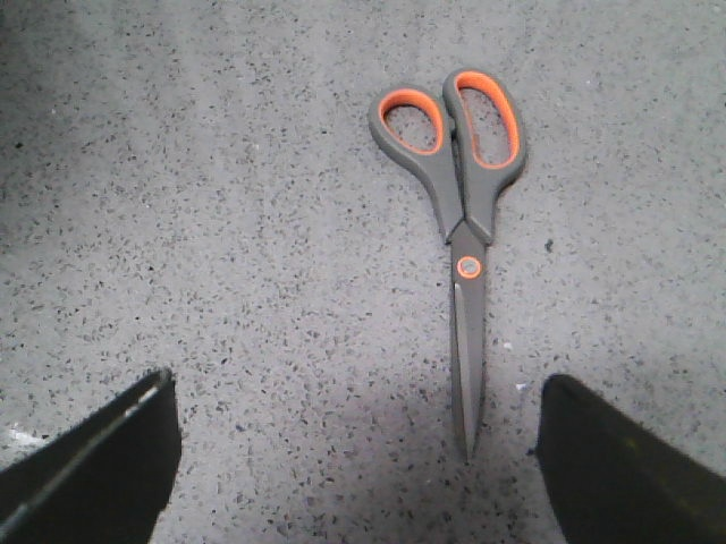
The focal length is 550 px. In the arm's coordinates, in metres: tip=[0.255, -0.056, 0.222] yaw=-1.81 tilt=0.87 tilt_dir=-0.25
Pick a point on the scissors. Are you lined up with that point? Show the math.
Scissors: at (465, 198)
Going straight down, the gripper lands at: (367, 485)
Offset right in the picture ≈ 0.051 m
Offset up in the picture ≈ 0.126 m
Picture right, in the arm's axes = (cos(yaw), sin(yaw)) = (cos(-1.81), sin(-1.81)) = (-0.237, -0.972)
Picture up, in the arm's axes = (-sin(yaw), cos(yaw)) = (0.972, -0.237)
Move = offset right × picture right + offset up × picture up = 0.051 × (-0.237, -0.972) + 0.126 × (0.972, -0.237) = (0.110, -0.079) m
Goal = tip + move = (0.255, -0.056) + (0.110, -0.079) = (0.365, -0.135) m
Distance to move = √(0.110² + (-0.079)²) = 0.135 m
Lined up (within 0.02 m)? 0.135 ≥ 0.02, so no
